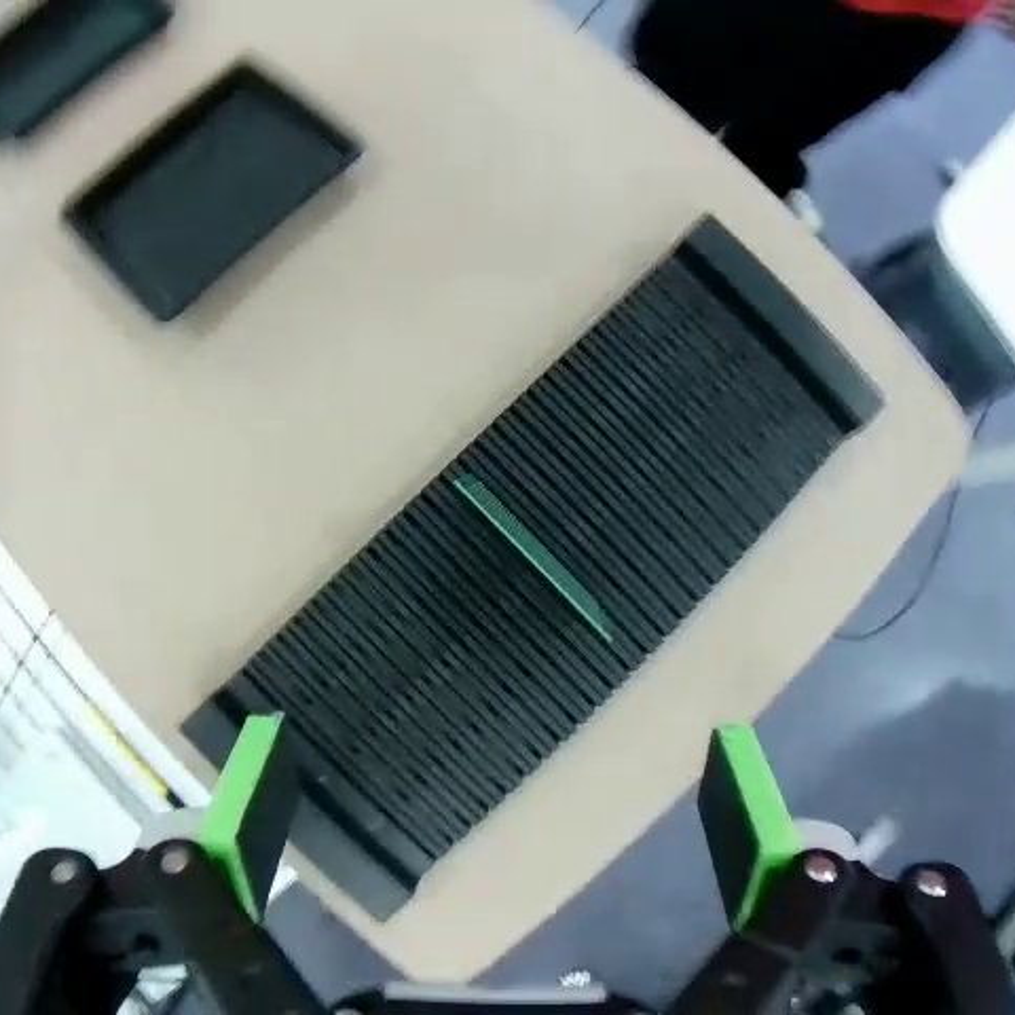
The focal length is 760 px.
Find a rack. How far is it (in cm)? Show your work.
Location: (658, 423)
Endpoints: (447, 472), (637, 667)
Span in the image = sqrt((637 - 447)^2 + (667 - 472)^2) = 272 px
True span: about 17.4 cm
Distance from the camera = focal length * true span / span in the image = 760 * 17.4 / 272 = 48.6 cm
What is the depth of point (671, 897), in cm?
138.8
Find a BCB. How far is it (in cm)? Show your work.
Location: (531, 555)
Endpoints: (458, 474), (612, 634)
Span in the image = sqrt((612 - 458)^2 + (634 - 474)^2) = 222 px
True span: about 14.0 cm
Distance from the camera = focal length * true span / span in the image = 760 * 14.0 / 222 = 47.9 cm
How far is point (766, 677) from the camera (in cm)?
50.1
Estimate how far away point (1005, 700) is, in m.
1.493
